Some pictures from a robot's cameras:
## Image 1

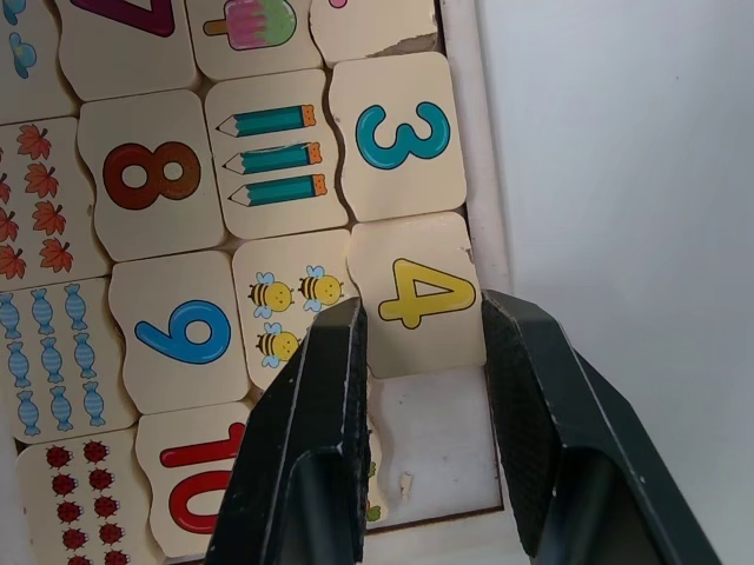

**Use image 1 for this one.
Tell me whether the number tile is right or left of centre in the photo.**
left

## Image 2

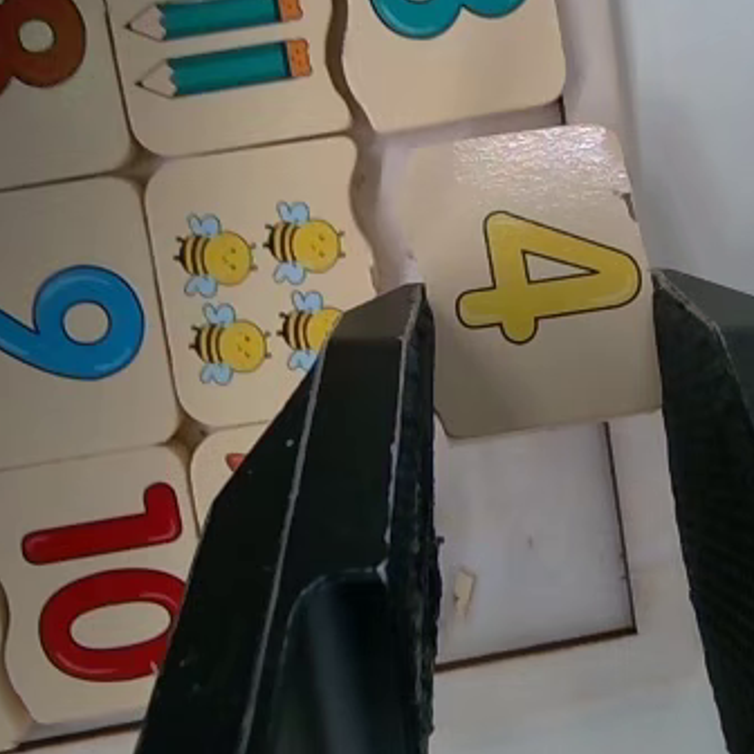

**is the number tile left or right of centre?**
right

